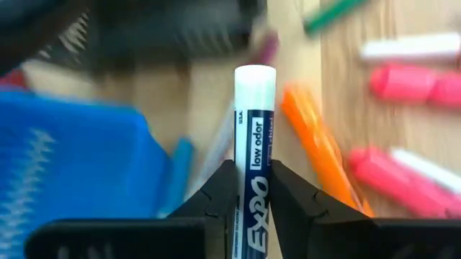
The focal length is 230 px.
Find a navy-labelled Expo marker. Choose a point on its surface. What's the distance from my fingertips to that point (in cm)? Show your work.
Where the fingertips would meet: pixel (253, 172), depth ≈ 11.0 cm
Navy-labelled Expo marker: pixel (253, 150), depth ≈ 9.0 cm
Forward = object depth − fingertip depth = 9.0 − 11.0 = -2.0 cm
Right of the fingertips ≈ -0.2 cm
Down from the fingertips ≈ -1.2 cm
Total distance = √(forward² + right² + down²) = √((-2.0)² + (-0.2)² + (-1.2)²) = 2.3 cm
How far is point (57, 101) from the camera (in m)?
0.122
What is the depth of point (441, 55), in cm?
13.6
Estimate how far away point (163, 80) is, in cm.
17.2
